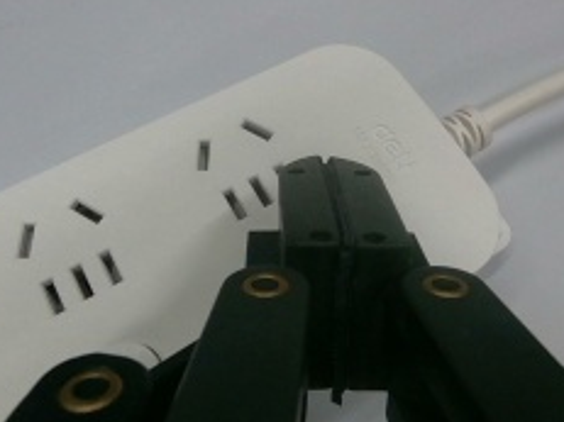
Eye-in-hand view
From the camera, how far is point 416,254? 8.4 centimetres
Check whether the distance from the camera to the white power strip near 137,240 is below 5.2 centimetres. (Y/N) N
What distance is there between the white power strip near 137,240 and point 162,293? 1.3 centimetres
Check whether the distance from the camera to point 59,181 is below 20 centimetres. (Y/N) Y
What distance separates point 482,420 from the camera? 5.5 centimetres
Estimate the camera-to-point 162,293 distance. 10.7 centimetres
